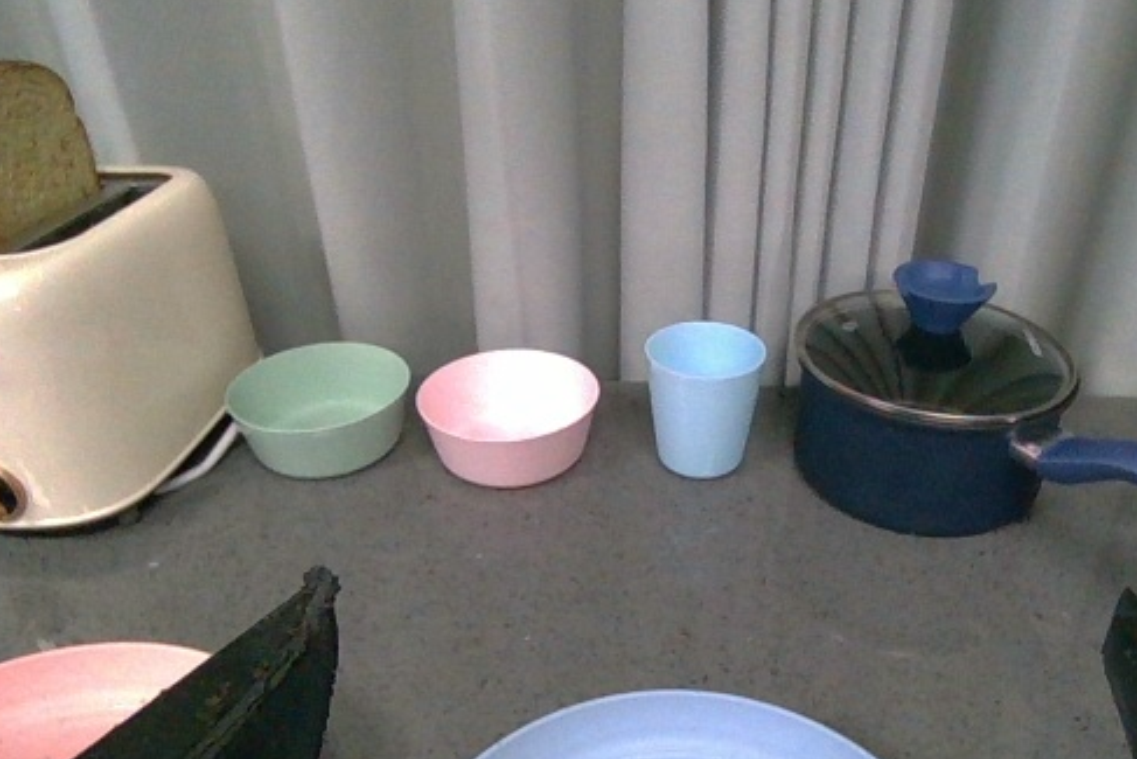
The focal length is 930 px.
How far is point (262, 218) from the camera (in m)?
0.683
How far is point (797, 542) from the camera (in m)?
0.544
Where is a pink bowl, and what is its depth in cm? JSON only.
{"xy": [510, 416], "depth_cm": 64.3}
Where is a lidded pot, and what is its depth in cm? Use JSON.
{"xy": [935, 421], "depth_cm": 50.1}
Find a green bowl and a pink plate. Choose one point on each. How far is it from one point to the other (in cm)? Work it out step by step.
Green bowl: at (316, 407), depth ~ 65.3 cm
Pink plate: at (8, 748), depth ~ 39.6 cm
Gap across the image ~ 15.3 cm
Depth gap = 65.3 - 39.6 = 25.7 cm
Straight-line distance = sqrt(gap across the image**2 + depth gap**2) = sqrt(15.3**2 + 25.7**2) = 29.9 cm
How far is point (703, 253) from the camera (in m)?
0.655
